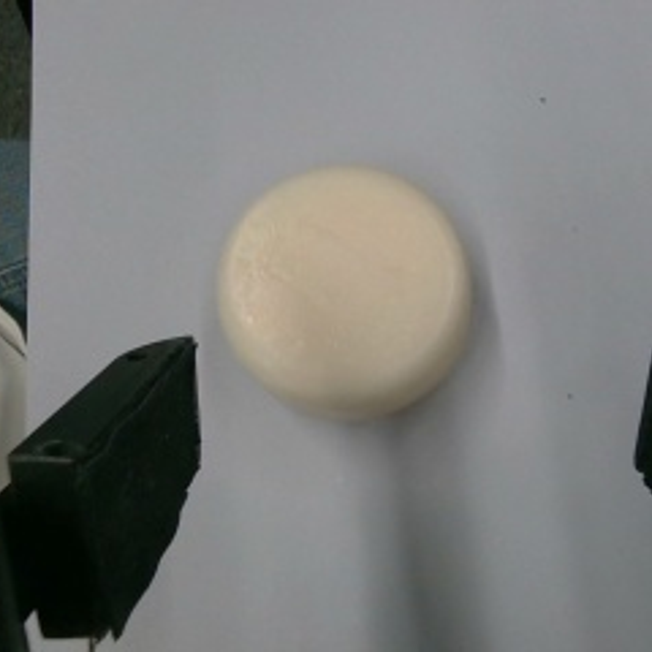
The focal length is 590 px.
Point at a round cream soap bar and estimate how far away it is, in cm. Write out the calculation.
Location: (343, 283)
Endpoints: (218, 293), (468, 293)
Size in the image = 468 - 218 = 250 px
Real size: about 6.1 cm
Distance = focal length * real size / size in the image = 590 * 6.1 / 250 = 14.4 cm
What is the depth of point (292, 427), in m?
0.172
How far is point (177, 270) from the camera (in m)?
0.185
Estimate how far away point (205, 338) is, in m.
0.180
